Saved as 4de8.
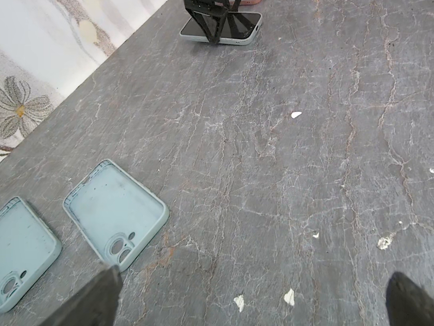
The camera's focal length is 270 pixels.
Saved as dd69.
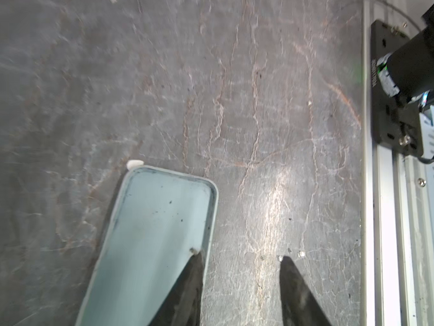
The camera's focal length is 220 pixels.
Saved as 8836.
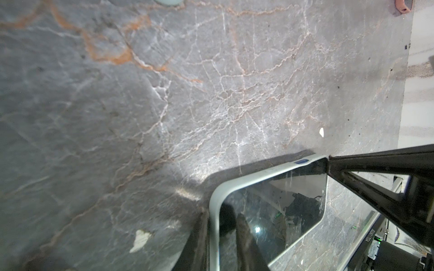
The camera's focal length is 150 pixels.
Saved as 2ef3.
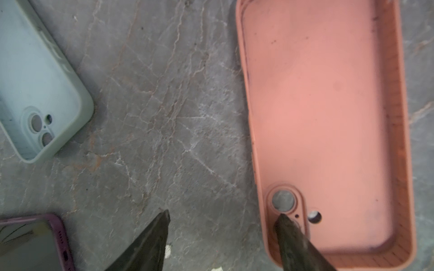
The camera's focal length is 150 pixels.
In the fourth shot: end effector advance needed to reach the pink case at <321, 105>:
2 centimetres.
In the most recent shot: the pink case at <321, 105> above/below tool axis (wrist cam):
6 centimetres up.
